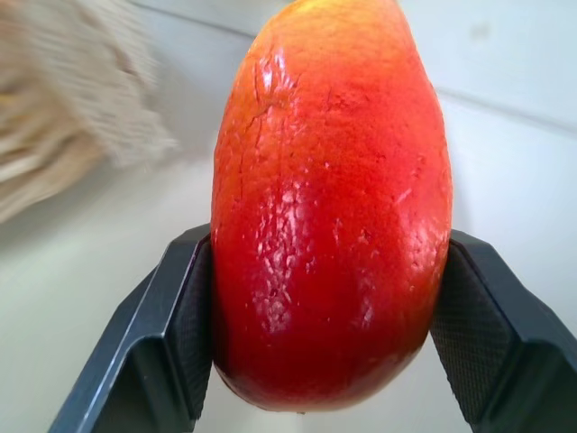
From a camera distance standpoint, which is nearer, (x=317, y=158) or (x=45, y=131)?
(x=317, y=158)

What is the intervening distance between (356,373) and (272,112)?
0.050 metres

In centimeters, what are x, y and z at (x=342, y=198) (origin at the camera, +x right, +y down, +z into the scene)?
(1.0, -0.3, 6.1)

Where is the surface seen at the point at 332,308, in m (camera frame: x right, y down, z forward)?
(0.008, 0.016, 0.061)

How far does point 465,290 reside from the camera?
0.224ft

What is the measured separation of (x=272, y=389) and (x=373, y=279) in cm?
2.8

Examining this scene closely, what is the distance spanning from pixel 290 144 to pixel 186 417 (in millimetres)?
53

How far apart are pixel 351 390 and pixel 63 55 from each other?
5.45 inches

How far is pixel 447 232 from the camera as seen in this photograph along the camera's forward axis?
0.231ft

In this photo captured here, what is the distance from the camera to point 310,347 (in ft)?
0.202

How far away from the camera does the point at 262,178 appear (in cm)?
6.5

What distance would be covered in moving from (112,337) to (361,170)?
0.165ft

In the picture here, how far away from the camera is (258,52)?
0.075 meters

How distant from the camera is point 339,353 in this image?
62 mm

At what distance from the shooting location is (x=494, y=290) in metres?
0.062

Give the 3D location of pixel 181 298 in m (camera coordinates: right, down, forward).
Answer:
(-0.018, 0.014, 0.061)

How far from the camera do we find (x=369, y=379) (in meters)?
0.065

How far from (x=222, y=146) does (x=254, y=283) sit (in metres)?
0.030

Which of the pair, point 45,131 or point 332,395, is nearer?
point 332,395

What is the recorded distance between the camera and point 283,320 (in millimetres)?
61

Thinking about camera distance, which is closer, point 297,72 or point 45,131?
point 297,72
